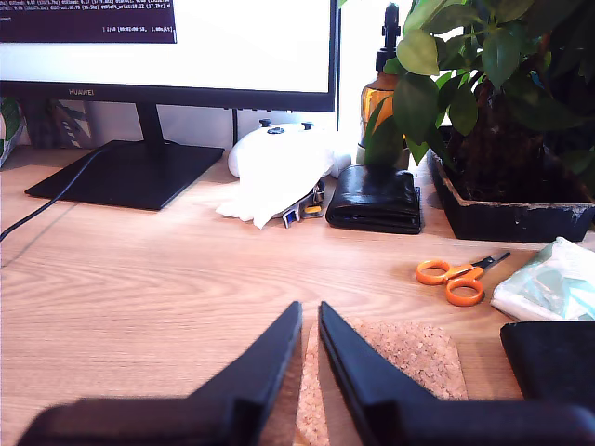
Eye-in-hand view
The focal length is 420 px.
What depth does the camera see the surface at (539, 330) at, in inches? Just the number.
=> 10.6
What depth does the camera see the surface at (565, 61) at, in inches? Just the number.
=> 13.2
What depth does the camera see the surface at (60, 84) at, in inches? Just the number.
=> 18.3
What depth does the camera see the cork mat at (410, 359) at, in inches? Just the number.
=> 10.8
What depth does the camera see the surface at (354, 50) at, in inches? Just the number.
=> 21.4
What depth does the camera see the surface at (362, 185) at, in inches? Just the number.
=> 18.0
